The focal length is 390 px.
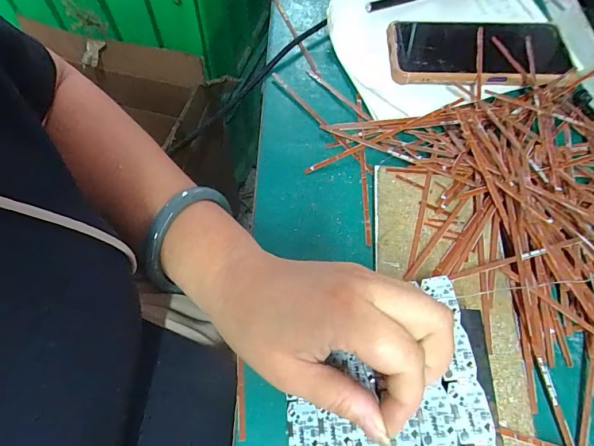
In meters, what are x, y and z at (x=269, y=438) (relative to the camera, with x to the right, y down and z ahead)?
(-0.016, 0.126, 0.227)

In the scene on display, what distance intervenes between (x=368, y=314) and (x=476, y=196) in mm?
158

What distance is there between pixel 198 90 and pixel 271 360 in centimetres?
61.0

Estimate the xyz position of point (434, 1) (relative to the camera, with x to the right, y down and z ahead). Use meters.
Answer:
(0.146, -0.235, 0.414)

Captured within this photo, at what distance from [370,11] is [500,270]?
289 mm

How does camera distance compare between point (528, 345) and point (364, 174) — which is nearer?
point (528, 345)

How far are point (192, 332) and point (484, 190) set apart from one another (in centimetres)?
22.7

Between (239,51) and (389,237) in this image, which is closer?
(389,237)

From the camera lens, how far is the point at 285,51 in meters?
0.38

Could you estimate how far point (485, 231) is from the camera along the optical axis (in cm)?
27.6

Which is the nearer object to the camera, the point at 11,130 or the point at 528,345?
the point at 11,130

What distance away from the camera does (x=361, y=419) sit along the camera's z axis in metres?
0.19

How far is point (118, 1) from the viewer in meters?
0.67

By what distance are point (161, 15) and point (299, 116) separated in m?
0.48

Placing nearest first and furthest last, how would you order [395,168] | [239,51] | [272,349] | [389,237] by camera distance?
[272,349]
[389,237]
[395,168]
[239,51]

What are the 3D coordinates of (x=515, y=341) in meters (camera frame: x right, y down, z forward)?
(0.137, 0.075, 0.245)

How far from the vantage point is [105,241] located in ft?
0.56

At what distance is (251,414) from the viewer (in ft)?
0.76

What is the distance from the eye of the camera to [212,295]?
0.21m

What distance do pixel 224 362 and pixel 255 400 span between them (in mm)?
30

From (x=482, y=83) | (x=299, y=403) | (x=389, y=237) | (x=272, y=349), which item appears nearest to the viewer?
(x=272, y=349)

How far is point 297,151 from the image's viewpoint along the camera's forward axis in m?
0.32

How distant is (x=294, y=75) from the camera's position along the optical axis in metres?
0.37
